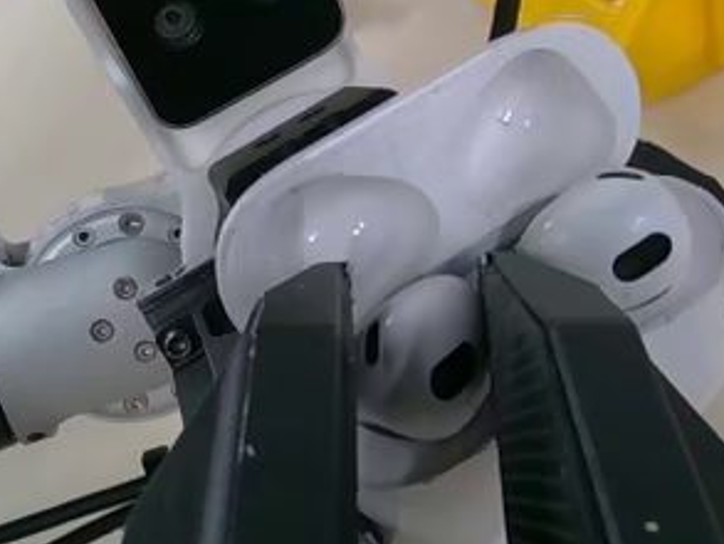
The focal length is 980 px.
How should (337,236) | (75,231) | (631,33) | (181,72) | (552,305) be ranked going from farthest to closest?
(631,33) > (75,231) > (181,72) > (337,236) > (552,305)

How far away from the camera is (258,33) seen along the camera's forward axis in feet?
0.561

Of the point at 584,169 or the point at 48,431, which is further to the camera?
the point at 48,431

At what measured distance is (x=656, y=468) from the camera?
0.216 feet

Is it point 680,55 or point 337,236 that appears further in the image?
point 680,55

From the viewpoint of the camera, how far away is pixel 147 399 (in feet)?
0.814

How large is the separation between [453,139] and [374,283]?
0.062ft

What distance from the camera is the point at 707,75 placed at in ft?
1.233

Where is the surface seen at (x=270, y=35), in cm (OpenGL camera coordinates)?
(-1.6, 4.2, -17.2)

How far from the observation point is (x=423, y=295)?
4.15 inches

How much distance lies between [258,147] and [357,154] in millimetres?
72

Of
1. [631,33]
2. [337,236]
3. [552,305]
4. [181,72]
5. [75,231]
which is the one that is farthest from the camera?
[631,33]

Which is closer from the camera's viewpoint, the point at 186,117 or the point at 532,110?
the point at 532,110

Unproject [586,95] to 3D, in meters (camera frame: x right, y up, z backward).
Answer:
(0.026, 0.021, -0.114)

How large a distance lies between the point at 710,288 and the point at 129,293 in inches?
5.75

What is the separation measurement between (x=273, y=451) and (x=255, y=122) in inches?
4.84

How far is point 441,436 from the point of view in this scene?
0.106 m

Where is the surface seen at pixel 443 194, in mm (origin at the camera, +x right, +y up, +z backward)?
(9, 9, -112)

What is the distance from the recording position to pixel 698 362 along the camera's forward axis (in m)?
0.121

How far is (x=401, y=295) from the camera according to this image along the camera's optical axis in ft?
0.351

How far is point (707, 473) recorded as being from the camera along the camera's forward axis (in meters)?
0.066

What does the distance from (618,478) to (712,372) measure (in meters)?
0.064
